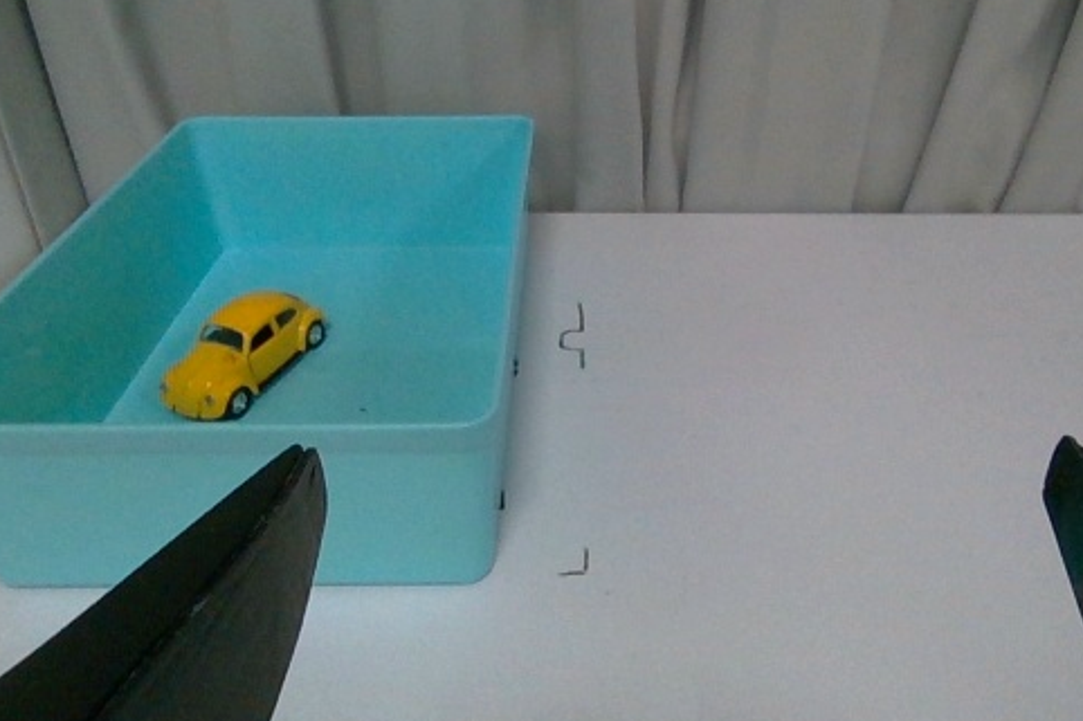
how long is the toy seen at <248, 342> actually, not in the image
8.8 cm
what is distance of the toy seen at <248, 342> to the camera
48.3 cm
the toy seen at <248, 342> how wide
4.5 cm
